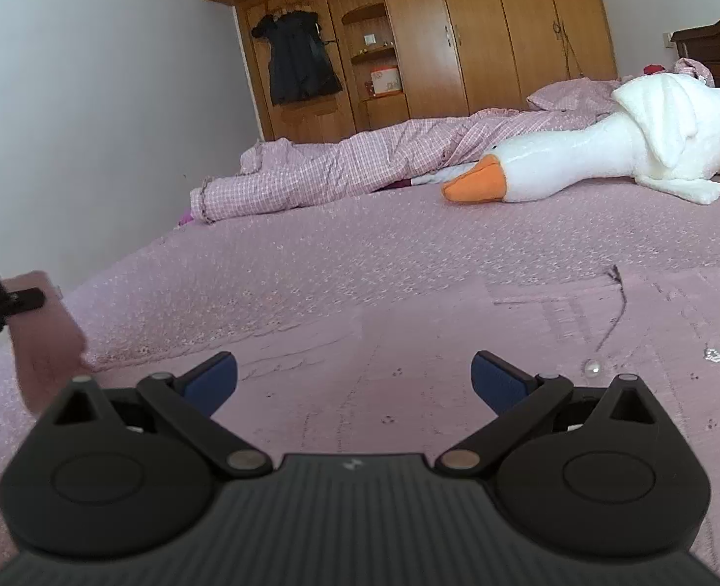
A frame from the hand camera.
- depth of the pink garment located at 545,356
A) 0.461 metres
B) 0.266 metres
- B)
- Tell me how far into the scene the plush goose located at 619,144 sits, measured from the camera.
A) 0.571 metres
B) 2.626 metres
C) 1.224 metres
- A)
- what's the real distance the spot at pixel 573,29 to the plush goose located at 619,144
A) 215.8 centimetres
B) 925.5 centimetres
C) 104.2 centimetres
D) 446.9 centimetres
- A)
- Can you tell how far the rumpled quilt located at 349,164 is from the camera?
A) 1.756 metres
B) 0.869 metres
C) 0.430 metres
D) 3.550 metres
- B)
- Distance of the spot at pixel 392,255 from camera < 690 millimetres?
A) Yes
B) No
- A)
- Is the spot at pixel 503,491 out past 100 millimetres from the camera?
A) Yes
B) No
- B)
